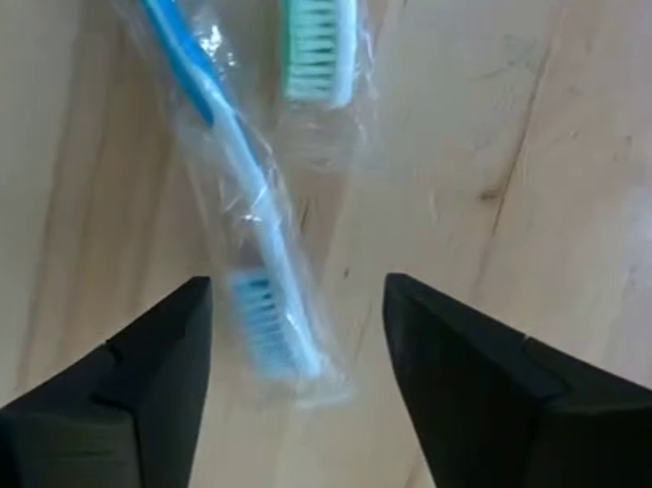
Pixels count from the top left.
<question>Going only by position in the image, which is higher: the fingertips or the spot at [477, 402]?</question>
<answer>The fingertips.</answer>
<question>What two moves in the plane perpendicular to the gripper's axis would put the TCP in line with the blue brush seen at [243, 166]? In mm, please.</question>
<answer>left by 14 and up by 22</answer>
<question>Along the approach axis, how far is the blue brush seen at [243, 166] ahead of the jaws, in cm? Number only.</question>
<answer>3</answer>
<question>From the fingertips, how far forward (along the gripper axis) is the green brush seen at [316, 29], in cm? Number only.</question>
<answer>3</answer>
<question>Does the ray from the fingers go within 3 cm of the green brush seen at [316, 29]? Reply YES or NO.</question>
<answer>NO.</answer>
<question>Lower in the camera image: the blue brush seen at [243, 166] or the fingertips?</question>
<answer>The fingertips.</answer>
